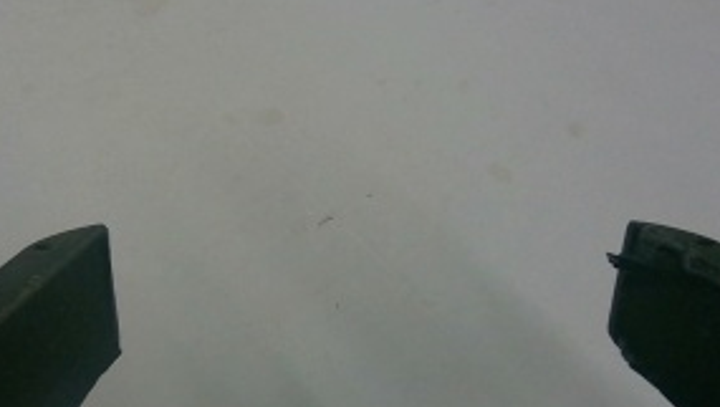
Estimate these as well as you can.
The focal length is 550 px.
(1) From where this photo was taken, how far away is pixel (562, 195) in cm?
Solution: 21.0 cm
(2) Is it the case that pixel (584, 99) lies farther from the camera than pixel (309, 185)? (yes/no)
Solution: yes
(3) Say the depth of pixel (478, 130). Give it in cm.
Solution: 22.2 cm
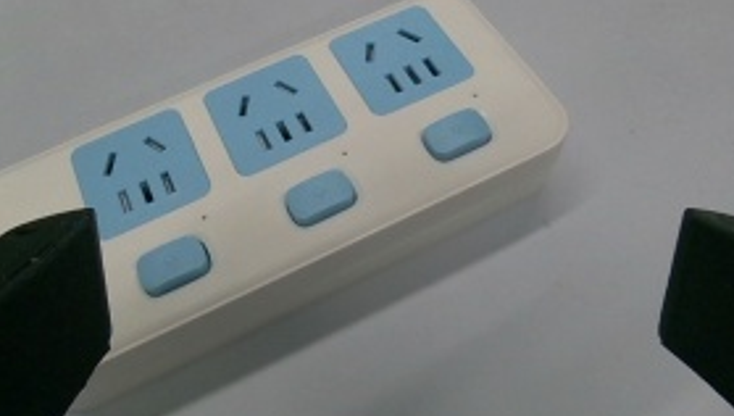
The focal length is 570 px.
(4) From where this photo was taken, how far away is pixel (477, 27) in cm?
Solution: 17.9 cm
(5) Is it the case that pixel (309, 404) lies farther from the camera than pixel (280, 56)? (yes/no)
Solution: no
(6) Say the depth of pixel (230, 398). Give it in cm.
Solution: 15.6 cm
